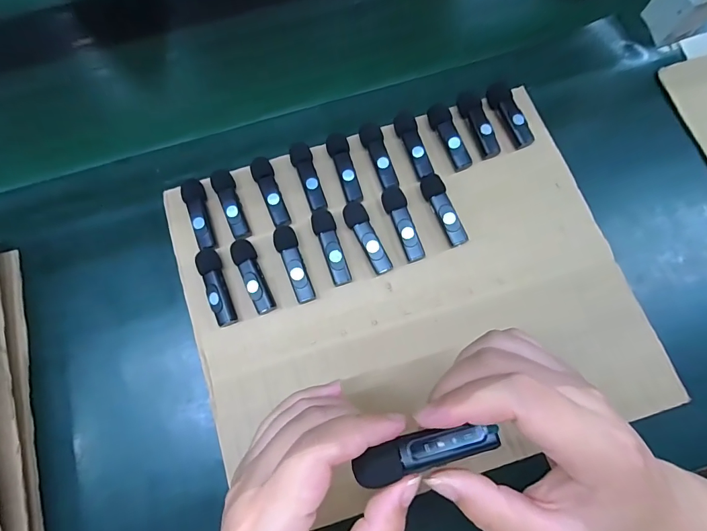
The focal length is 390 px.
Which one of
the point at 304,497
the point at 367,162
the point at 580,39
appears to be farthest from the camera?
the point at 580,39

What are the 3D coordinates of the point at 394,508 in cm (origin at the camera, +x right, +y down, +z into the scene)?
(1.7, 10.2, 16.3)

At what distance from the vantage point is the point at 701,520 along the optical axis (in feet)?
0.58

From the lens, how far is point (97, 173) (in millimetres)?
357

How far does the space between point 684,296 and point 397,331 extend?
253 mm

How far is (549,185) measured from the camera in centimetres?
35.1

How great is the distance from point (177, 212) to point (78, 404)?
0.18 m

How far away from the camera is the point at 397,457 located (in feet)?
0.55

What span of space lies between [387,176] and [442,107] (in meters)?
0.09

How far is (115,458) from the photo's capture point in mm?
314

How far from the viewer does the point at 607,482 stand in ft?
0.48

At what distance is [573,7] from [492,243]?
34.2 centimetres

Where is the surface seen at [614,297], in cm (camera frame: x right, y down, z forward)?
(21.0, 2.6, 32.6)

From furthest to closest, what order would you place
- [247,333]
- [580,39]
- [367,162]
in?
[580,39] → [367,162] → [247,333]

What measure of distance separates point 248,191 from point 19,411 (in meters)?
0.26

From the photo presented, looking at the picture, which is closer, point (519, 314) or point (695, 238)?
point (519, 314)

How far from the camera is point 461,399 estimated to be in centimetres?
16.4

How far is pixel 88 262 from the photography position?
1.134ft

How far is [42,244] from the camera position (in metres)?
0.34

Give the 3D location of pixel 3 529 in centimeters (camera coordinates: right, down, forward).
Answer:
(-24.6, 18.5, 25.4)

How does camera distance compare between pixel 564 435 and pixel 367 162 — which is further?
pixel 367 162

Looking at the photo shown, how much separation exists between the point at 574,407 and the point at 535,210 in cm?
22.7
